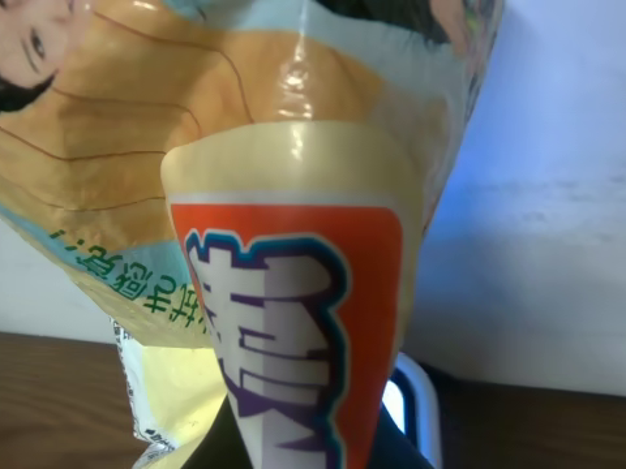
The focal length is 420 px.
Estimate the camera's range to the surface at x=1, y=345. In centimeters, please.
35.5 centimeters
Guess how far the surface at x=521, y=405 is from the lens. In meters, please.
0.254 meters
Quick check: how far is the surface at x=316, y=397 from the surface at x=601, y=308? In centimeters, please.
22.0 centimeters
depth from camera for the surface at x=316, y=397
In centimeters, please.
6.4 centimeters
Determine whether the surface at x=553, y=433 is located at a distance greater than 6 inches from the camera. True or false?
True
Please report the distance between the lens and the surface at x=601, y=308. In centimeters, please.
22.6 centimeters
